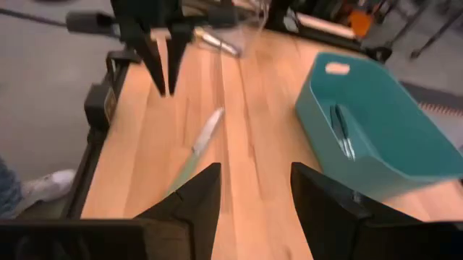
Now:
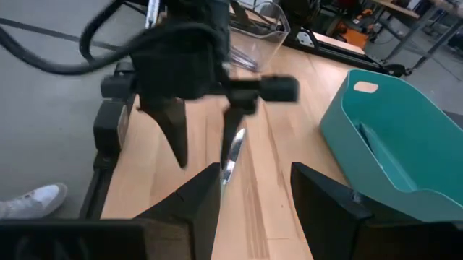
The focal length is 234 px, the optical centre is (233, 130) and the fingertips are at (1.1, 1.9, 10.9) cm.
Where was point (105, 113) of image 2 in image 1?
[93, 94]
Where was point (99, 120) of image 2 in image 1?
[88, 101]
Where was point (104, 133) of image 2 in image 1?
[94, 112]
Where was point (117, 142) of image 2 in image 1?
[105, 119]
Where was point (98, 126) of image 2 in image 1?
[87, 105]
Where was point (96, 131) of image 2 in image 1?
[87, 111]
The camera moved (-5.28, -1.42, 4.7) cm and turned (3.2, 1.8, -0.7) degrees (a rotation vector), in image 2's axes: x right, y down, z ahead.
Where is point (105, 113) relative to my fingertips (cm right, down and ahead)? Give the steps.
In image 1: (93, 94)
Lens distortion: small
Without the rotation = (93, 94) rotated by (-3.2, -1.8, 0.7) degrees = (84, 105)
Shift in x = 84 − 105 = -21 px
Pixels from centre = 84 − 233 = -149 px
Depth = (focal length × move right − pixels from centre × move ahead) ÷ shift = (234 × (-5.28) − (-149) × 4.7) ÷ (-21) = (-1235.52 − (-700.3)) ÷ (-21) = -535.22 ÷ (-21) = 25.5 cm
Right of the camera = (x − centre x) × depth ÷ focal length = (105 − 233) × 25.5 ÷ 234 = -13.9 cm
Down from the camera = (y − centre y) × depth ÷ focal length = (113 − 130) × 25.5 ÷ 234 = -1.9 cm
From the fingertips = (right, down, depth) − fingertips = (-13.9, -1.9, 25.5) − (1.1, 1.9, 10.9) = (-15.0, -3.8, 14.6) cm
Is that point where the fingertips would close? no
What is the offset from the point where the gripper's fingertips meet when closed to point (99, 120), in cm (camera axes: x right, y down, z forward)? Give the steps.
In image 1: (88, 101)
Lens distortion: small, but the shift is too small to rely on once the turn is undone
Depth by eye ≈ 24.9 cm
Right of the camera = (x − centre x) × depth ÷ focal length = (99 − 233) × 24.9 ÷ 234 = -14.3 cm
Down from the camera = (y − centre y) × depth ÷ focal length = (120 − 130) × 24.9 ÷ 234 = -1.1 cm
From the fingertips = (right, down, depth) − fingertips = (-14.3, -1.1, 24.9) − (1.1, 1.9, 10.9) = (-15.4, -3.0, 14.0) cm
Is that point where the fingertips would close? no
